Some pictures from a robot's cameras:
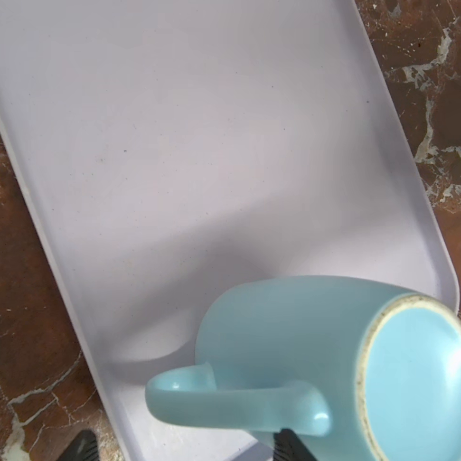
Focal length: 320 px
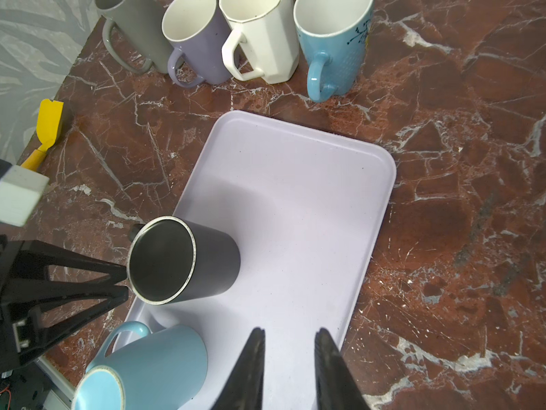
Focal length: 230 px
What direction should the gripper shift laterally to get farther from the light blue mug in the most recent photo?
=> Right
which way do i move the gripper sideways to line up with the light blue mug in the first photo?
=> Right
